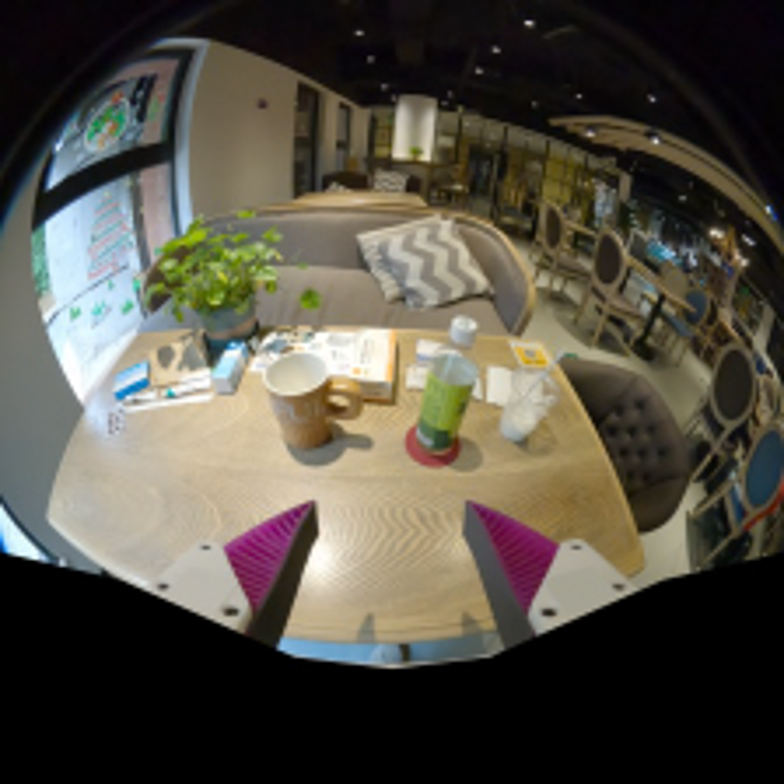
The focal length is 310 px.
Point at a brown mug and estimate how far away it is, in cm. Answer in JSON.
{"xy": [302, 397], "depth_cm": 37.0}
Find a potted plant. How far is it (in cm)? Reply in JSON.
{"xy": [218, 271], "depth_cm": 47.0}
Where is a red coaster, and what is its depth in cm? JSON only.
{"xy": [435, 460], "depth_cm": 46.5}
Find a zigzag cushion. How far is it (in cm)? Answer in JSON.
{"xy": [421, 257], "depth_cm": 122.0}
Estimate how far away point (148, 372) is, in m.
0.54
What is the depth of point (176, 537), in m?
0.31
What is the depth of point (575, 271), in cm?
242.4
